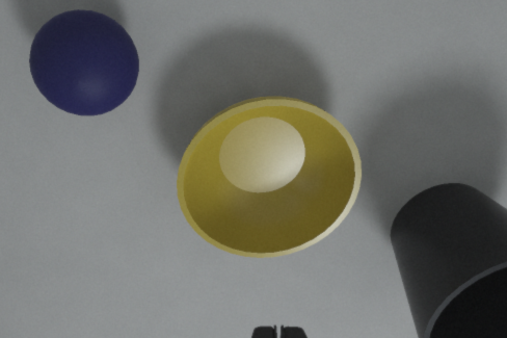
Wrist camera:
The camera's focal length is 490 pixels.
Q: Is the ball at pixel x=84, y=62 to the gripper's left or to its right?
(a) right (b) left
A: (b) left
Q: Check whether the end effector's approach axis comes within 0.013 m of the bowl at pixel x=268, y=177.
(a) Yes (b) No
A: (b) No
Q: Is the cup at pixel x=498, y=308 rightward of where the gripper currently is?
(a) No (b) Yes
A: (b) Yes
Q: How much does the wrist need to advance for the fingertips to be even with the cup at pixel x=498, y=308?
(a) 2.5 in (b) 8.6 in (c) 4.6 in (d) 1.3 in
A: (c) 4.6 in
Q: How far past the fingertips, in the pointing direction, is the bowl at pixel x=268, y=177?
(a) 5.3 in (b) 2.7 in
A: (a) 5.3 in
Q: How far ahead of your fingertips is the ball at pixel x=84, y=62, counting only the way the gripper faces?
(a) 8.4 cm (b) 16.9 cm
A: (a) 8.4 cm
